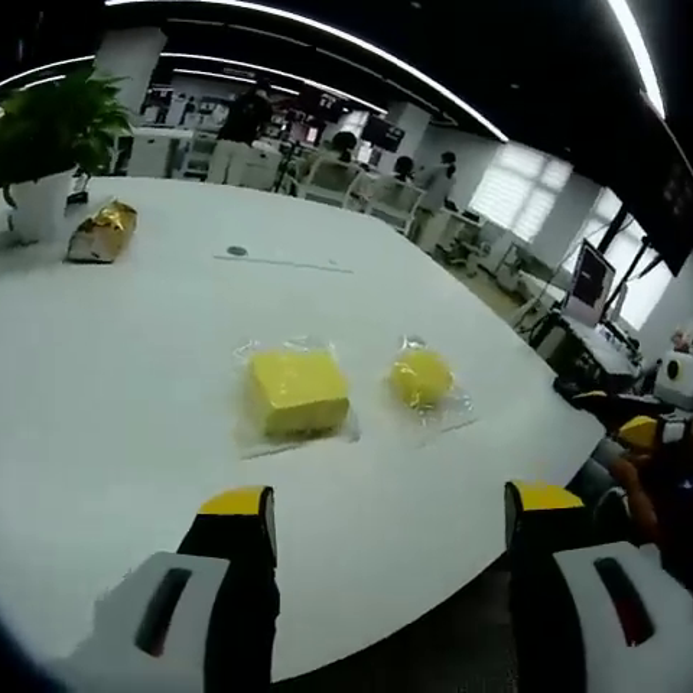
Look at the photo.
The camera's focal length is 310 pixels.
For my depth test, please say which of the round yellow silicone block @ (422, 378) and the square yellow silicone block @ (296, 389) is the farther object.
the round yellow silicone block
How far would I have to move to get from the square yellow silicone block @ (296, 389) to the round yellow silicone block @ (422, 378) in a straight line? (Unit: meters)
0.166 meters
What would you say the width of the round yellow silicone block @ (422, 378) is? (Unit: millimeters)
76 millimeters
